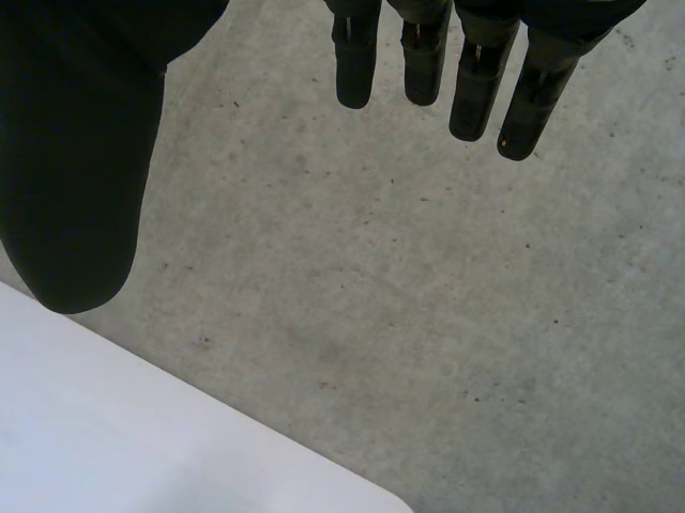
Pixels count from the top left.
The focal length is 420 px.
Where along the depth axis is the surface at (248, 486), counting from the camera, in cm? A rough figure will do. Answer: Roughly 53 centimeters.
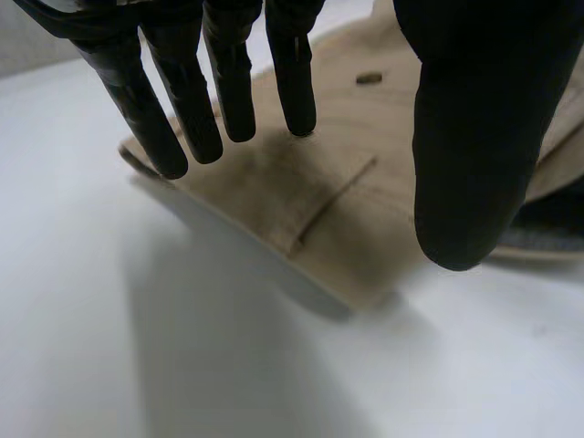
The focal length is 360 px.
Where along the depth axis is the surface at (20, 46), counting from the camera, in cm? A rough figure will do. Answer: Roughly 59 centimeters.
